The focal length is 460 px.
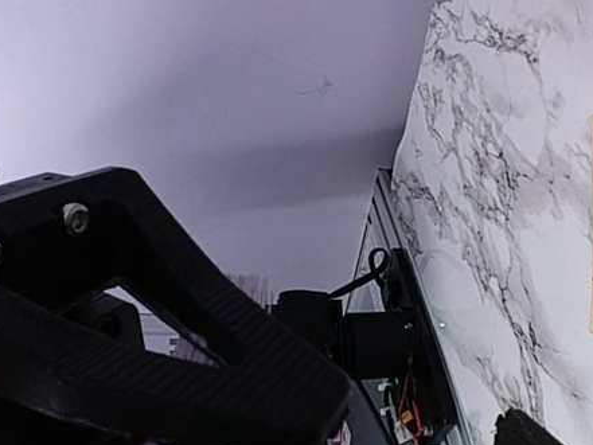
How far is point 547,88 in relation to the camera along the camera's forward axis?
0.219 metres

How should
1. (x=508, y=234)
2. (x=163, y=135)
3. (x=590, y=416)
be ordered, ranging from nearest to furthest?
(x=590, y=416) < (x=508, y=234) < (x=163, y=135)

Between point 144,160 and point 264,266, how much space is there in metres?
0.243

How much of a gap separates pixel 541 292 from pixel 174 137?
16.70 inches

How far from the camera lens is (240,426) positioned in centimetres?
5.2

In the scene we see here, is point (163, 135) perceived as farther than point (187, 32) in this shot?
Yes

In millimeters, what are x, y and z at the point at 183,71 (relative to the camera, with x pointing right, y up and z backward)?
(-120, 158, -462)

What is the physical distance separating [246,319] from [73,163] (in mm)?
548

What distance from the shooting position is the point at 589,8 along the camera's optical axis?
177mm

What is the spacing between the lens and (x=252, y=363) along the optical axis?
62mm

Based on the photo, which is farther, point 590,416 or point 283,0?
point 283,0

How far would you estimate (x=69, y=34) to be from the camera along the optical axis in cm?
41.8

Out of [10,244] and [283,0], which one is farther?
[283,0]

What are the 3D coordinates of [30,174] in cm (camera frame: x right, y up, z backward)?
(-35.4, 6.2, -54.5)

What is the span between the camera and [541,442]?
7.4 cm

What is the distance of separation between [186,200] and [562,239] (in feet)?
1.548

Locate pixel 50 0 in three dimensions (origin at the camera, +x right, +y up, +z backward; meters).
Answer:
(-0.252, 0.222, -0.388)

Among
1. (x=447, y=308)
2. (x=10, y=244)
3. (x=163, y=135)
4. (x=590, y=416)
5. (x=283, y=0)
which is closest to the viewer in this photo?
(x=10, y=244)

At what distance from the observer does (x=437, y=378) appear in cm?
34.4

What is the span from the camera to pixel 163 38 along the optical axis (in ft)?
1.423

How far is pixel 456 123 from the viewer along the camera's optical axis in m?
0.340

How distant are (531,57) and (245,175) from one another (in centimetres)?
38.8

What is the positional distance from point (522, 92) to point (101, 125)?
0.446 metres
